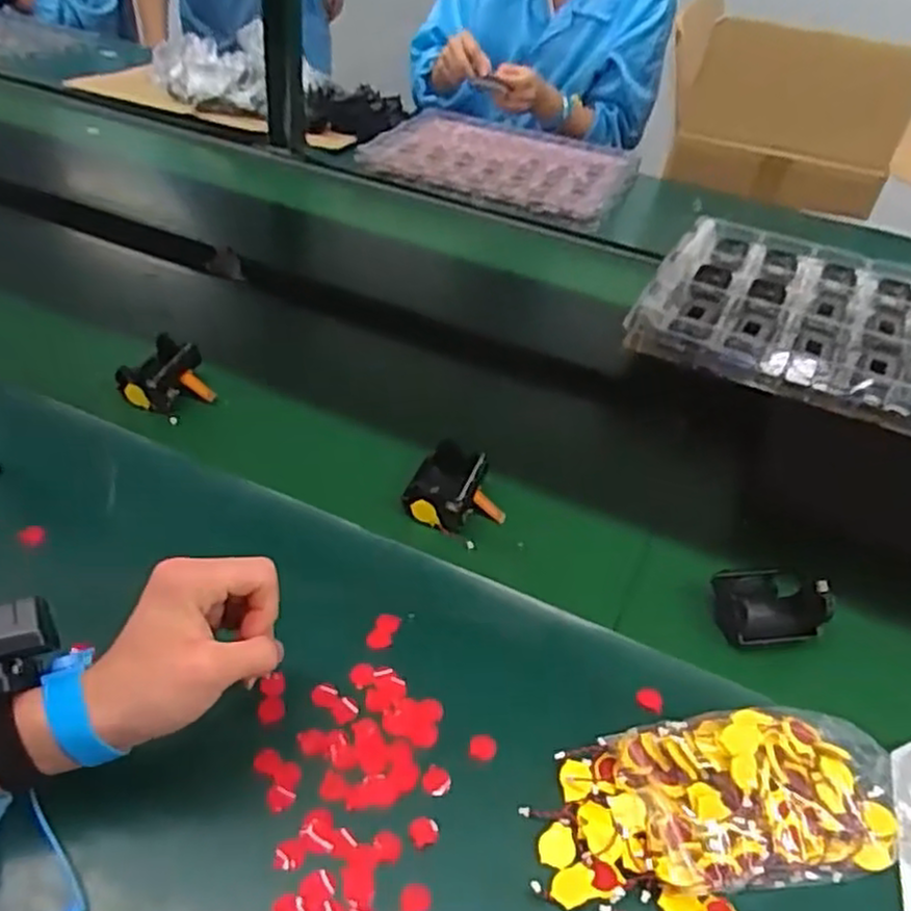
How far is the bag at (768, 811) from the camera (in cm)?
43.2
